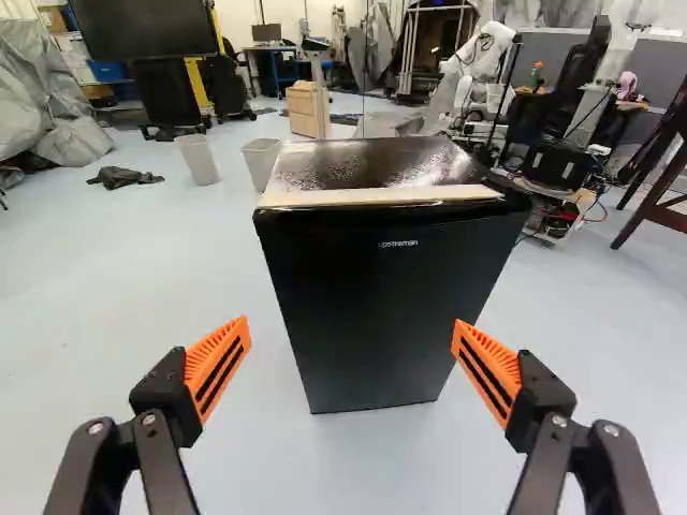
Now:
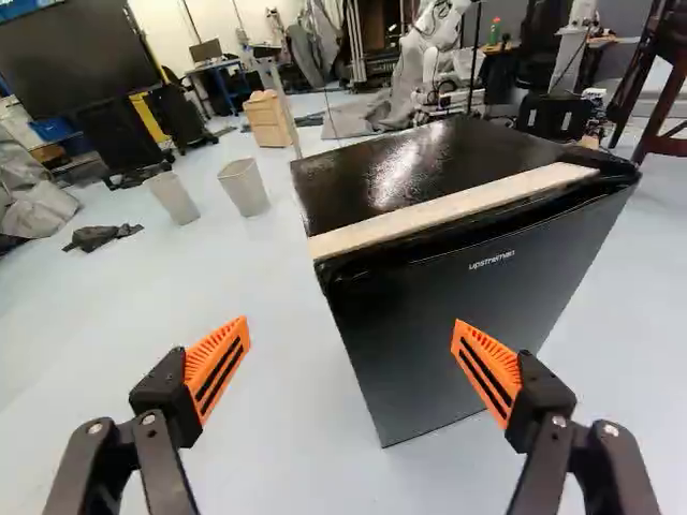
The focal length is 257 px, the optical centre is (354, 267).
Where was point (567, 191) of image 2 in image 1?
[474, 206]
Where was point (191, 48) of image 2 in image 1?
[253, 27]
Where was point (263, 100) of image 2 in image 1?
[305, 90]
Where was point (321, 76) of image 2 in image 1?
[369, 81]
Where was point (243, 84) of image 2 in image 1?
[293, 71]
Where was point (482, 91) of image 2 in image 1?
[505, 127]
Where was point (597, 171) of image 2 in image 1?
[502, 195]
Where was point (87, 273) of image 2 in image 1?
[103, 208]
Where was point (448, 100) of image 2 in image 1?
[471, 128]
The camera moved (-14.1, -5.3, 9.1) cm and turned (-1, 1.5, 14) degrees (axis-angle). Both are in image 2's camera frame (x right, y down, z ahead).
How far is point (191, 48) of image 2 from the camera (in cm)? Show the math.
In image 1: (253, 27)
Lens distortion: small
With the camera's turn undone = (253, 27) rotated by (1, -1.5, -14) degrees = (186, 49)
Shift in x = 186 - 191 = -5 px, too small to triangulate
Estimated depth ≈ 490.2 cm
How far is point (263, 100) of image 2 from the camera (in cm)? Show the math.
In image 1: (305, 90)
Lens distortion: small
With the camera's turn undone = (305, 90) rotated by (1, -1.5, -14) degrees = (255, 100)
Shift in x = 255 - 263 = -8 px, too small to triangulate
Estimated depth ≈ 282.5 cm
